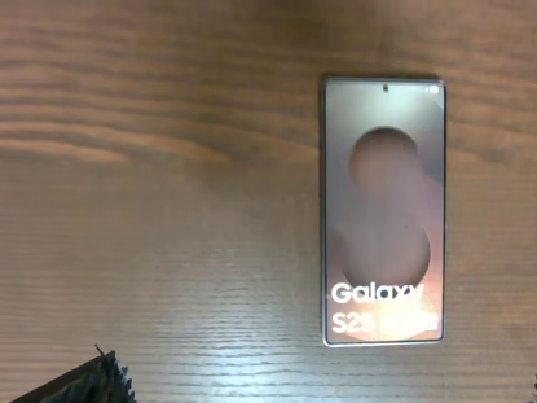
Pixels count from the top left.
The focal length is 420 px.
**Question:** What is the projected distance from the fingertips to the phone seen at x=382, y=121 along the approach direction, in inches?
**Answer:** 7.5

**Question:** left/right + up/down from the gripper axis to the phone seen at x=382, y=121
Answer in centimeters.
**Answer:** right: 3.6; up: 2.1

